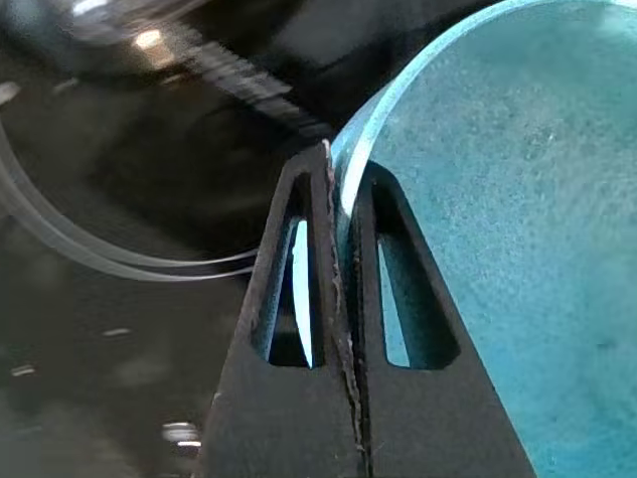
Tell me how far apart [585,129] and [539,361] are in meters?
0.06

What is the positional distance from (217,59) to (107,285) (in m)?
0.10

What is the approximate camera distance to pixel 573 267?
0.566ft

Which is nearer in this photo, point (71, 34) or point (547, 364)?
point (547, 364)

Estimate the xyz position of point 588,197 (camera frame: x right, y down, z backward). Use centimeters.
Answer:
(6.7, -1.1, -17.0)

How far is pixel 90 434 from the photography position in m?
0.26

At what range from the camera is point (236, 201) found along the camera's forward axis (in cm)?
25.9

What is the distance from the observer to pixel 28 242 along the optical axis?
0.856ft

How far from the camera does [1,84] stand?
25.9 cm

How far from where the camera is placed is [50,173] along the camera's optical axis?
10.33 inches

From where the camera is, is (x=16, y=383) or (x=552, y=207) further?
(x=16, y=383)

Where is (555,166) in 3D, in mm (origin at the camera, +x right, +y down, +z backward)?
(59, -18, -168)

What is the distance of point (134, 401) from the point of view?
0.26 metres

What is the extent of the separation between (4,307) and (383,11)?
19.3cm

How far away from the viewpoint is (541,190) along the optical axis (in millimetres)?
169

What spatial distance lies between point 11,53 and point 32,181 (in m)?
0.05

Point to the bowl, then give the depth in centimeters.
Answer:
[590, 263], 17.3 centimeters
